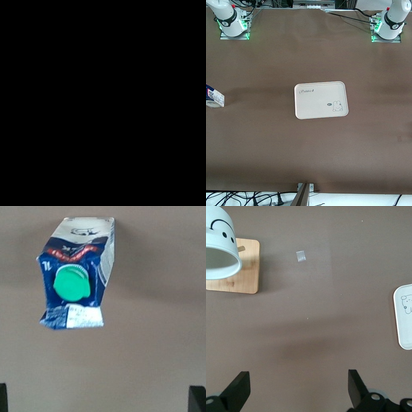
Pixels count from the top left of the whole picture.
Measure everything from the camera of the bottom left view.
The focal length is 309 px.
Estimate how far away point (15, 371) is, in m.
0.565
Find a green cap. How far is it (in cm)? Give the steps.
Pixel: (72, 282)
Edge pixels: (72, 264), (72, 301)
Span in pixels = 301 - 264 = 37 px
Real span ≈ 3.5 cm
Distance = focal length × real span / span in pixels = 309 × 3.5 / 37 = 29.2 cm
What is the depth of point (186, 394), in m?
0.579
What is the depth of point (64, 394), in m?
0.584
